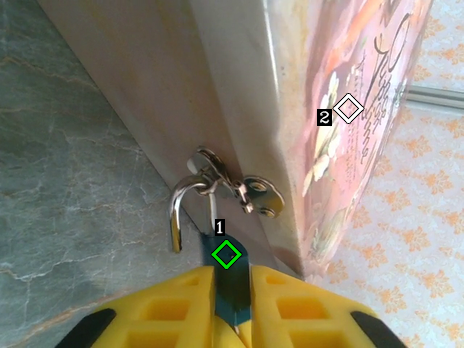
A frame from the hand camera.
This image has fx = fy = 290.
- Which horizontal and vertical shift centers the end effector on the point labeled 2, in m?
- right: 0.040 m / up: 0.050 m
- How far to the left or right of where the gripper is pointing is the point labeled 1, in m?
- left: 0.002 m
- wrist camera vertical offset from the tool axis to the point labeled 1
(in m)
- up: 0.009 m
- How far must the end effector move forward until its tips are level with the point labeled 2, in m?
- 0.031 m
